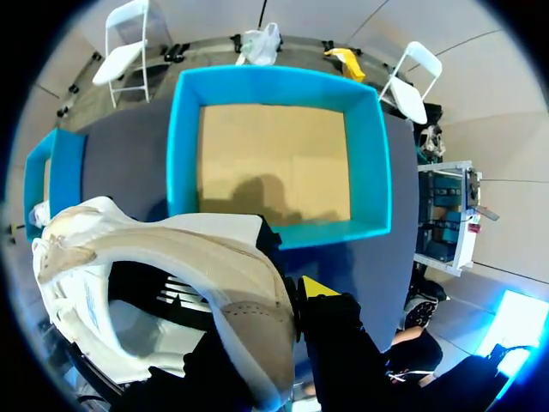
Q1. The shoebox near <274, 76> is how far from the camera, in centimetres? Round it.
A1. ~26 centimetres

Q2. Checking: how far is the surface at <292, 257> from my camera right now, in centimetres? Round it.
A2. ~41 centimetres

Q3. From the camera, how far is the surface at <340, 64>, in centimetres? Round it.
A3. ~122 centimetres

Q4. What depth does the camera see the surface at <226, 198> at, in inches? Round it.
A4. ~14 inches

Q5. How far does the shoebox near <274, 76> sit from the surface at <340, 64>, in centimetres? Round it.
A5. ~157 centimetres

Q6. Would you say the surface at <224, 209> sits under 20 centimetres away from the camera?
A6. No

